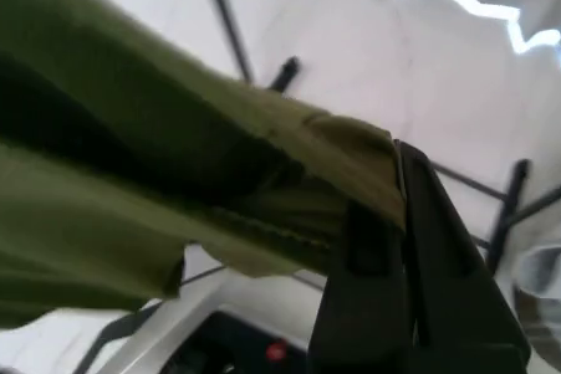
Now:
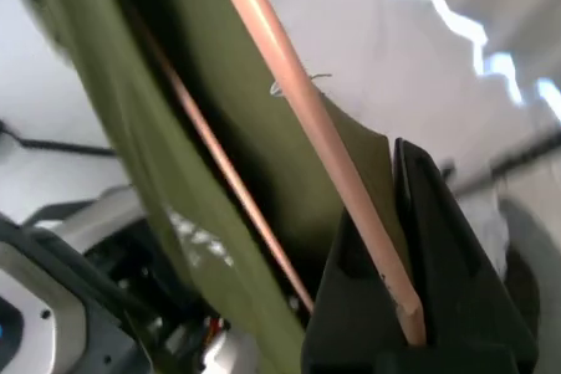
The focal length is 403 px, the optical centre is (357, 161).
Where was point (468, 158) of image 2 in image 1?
[540, 148]
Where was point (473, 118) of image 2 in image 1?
[531, 104]
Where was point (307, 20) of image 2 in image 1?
[326, 50]
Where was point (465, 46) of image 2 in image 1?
[499, 30]
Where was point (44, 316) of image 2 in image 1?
out of view
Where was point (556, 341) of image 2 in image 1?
out of view
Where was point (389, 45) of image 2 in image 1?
[419, 52]
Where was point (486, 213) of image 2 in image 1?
out of view
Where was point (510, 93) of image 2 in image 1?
out of view
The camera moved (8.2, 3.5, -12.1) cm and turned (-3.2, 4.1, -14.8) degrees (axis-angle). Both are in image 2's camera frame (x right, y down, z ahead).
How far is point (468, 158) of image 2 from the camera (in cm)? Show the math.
Same point in image 1: (540, 148)
Lens distortion: small
Corrected for the turn = (540, 148) rotated by (3.2, -4.1, 14.8) degrees = (507, 169)
Disparity in x = 507 − 468 = 39 px
Pixels from centre = 507 − 357 = 150 px
Depth = (focal length × move right − pixels from centre × move ahead) / disparity = (403 × 8.2 − 150 × (-12.1)) / 39 = (3304.6 − (-1815)) / 39 = 5119.6 / 39 = 131.3 cm
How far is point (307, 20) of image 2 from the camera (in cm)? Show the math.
Same point in image 1: (326, 50)
Lens distortion: small
Corrected for the turn = (326, 50) rotated by (3.2, -4.1, 14.8) degrees = (329, 17)
Disparity in x = 329 − 307 = 22 px
Pixels from centre = 329 − 357 = -28 px
Depth = (focal length × move right − pixels from centre × move ahead) / disparity = (403 × 8.2 − (-28) × (-12.1)) / 22 = (3304.6 − 338.8) / 22 = 2965.8 / 22 = 134.8 cm
